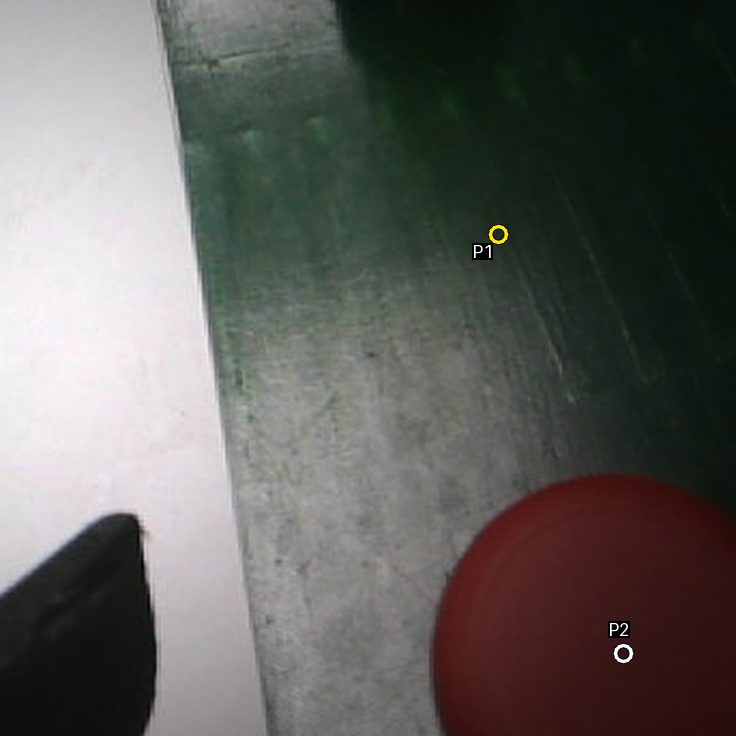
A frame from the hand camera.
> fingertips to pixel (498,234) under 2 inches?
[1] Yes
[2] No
[2] No
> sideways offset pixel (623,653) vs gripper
Right: 0.5 inches.
